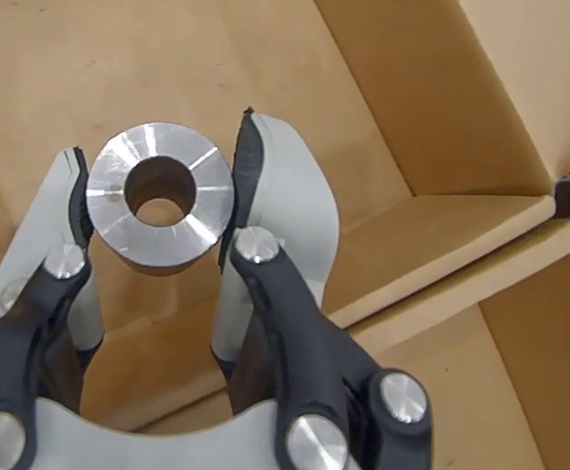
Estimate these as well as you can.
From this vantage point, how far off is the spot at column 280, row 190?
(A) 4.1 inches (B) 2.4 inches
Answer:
A
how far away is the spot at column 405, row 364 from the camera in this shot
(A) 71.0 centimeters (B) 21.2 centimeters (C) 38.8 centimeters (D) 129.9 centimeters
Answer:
B
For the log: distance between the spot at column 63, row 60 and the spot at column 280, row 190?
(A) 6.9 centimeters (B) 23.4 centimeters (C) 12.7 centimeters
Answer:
C
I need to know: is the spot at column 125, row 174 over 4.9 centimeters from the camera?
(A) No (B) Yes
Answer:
B
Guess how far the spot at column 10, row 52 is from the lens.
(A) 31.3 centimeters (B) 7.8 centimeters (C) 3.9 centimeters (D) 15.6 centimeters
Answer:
D
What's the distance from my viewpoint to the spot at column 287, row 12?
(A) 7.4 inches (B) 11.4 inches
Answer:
A
